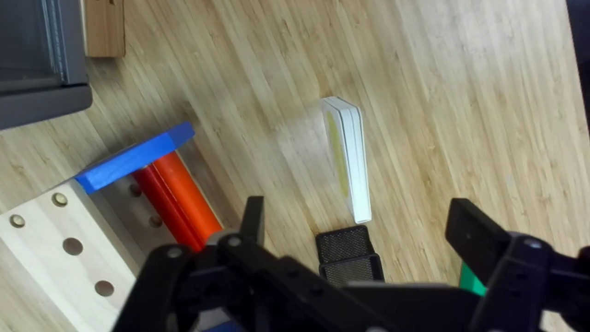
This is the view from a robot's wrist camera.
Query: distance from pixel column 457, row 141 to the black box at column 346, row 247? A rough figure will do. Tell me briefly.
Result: Approximately 0.16m.
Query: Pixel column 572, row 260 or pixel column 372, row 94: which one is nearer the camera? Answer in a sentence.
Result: Pixel column 572, row 260 is closest.
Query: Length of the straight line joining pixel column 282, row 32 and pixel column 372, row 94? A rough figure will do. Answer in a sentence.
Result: They're about 0.11m apart.
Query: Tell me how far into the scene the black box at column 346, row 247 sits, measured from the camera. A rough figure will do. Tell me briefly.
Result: Looks like 0.38m.
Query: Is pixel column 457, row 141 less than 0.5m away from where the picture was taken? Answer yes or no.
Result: yes
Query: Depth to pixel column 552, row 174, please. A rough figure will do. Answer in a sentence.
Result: Pixel column 552, row 174 sits about 0.37m away.
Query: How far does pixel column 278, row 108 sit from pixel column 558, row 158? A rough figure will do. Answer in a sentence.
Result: It's about 0.30m.
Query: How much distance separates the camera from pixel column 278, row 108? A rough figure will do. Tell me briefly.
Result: Maybe 0.34m.
